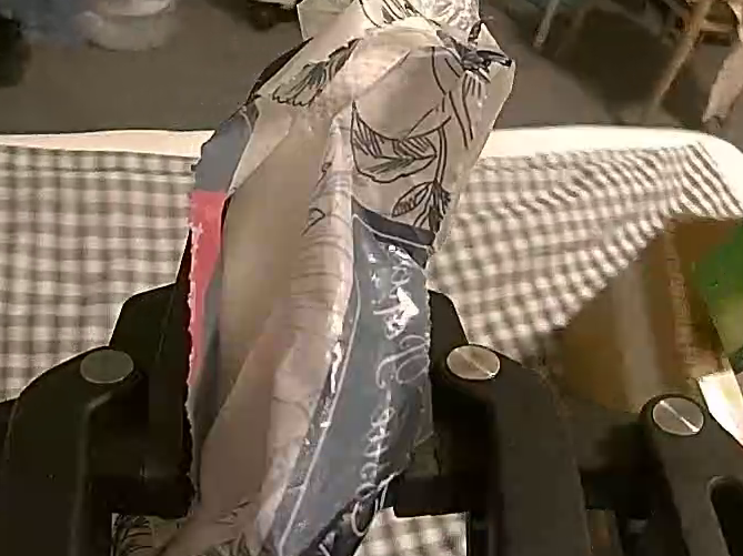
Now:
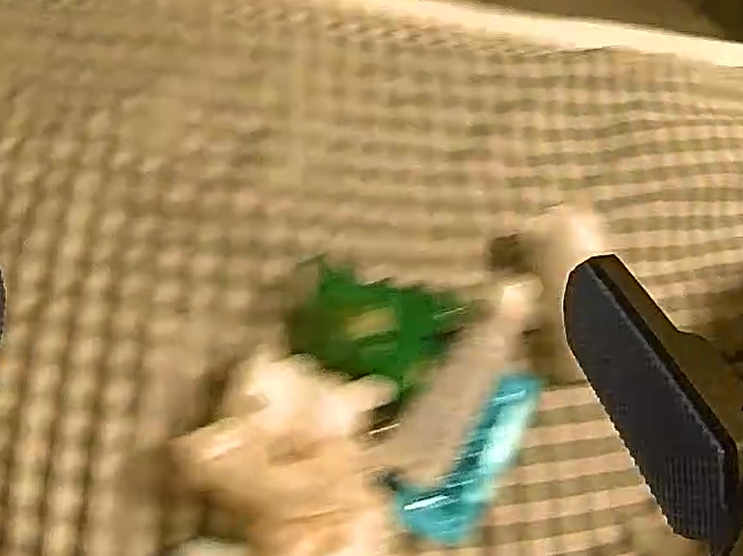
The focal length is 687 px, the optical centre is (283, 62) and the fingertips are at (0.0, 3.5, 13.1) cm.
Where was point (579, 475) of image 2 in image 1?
[385, 524]
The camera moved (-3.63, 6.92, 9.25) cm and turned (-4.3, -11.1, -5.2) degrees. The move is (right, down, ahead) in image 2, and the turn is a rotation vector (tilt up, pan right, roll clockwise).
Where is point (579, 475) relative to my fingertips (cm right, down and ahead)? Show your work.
Match in image 1: (385, 524)
Lens distortion: too large to triangulate
Depth by eye ≈ 27.4 cm
Right of the camera ≈ 14.8 cm
Down from the camera ≈ 20.7 cm
Offset = (right, down, depth) - fingertips = (14.8, 20.7, 27.4) - (0.0, 3.5, 13.1) = (14.8, 17.2, 14.3) cm
Between the fingers? no
